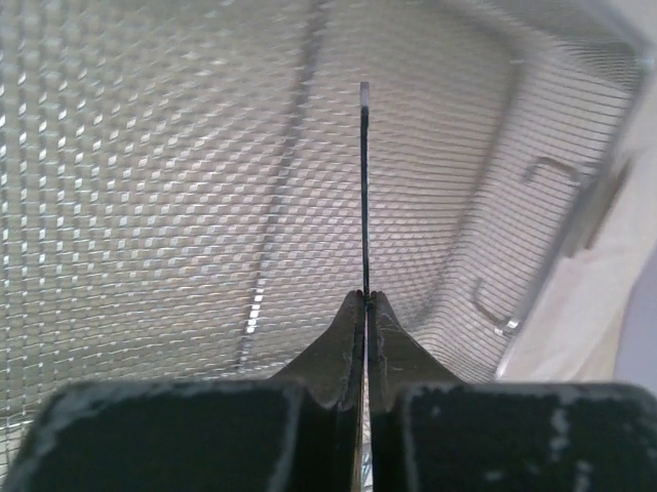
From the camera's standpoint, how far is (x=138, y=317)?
216 mm

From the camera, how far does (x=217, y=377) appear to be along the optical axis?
0.257 m

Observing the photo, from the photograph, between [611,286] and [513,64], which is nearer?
[513,64]

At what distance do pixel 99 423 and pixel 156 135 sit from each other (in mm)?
165

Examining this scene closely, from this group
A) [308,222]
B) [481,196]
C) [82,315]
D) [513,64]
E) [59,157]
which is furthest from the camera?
[481,196]

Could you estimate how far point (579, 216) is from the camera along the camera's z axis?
0.263m

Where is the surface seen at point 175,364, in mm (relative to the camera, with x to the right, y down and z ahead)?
(-78, 61, 237)

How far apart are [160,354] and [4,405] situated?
0.062m

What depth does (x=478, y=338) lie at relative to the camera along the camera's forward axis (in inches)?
12.34

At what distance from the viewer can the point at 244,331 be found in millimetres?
253

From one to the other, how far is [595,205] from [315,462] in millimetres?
455

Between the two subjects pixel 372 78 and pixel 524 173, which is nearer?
pixel 372 78

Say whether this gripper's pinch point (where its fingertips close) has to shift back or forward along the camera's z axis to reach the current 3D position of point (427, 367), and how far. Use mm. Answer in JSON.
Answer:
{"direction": "back", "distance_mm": 65}

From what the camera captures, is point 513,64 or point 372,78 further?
point 513,64

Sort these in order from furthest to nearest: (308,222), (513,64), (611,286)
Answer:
(611,286)
(513,64)
(308,222)

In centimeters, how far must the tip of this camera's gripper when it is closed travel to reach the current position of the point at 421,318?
20.3

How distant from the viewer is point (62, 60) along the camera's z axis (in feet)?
0.504

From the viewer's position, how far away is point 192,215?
8.17 inches

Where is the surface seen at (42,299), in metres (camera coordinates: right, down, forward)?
(-0.114, 0.022, 0.191)

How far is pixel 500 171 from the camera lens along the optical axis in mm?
300

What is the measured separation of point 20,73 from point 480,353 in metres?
0.293

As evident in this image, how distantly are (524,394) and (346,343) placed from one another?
2.61 inches

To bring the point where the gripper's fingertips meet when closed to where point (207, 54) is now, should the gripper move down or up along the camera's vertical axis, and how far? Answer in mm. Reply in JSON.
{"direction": "up", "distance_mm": 91}

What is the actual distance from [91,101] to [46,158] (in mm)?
26

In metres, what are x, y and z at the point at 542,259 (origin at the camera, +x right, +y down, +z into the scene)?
(0.136, 0.009, 0.275)

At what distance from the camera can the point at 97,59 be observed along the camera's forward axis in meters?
0.158

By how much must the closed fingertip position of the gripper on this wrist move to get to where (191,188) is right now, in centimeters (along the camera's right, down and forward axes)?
(-7.1, -4.3, 5.2)
